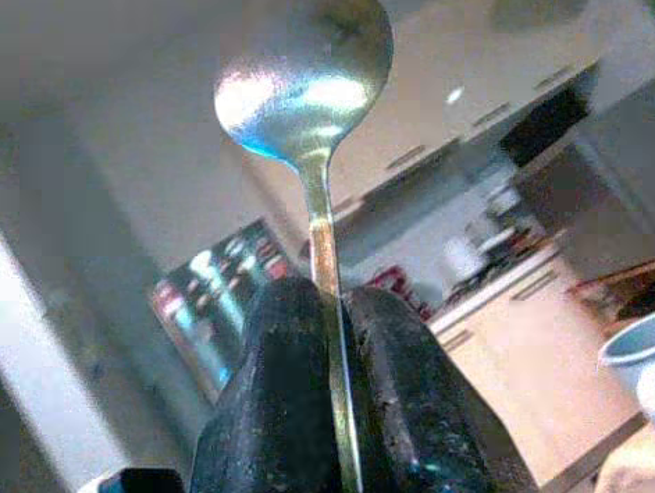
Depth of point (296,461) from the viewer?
It's 0.060 m away.
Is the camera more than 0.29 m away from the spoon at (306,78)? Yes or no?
no
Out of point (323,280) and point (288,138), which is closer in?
Point (323,280), by the look of it.
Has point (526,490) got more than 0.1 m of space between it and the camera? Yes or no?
no
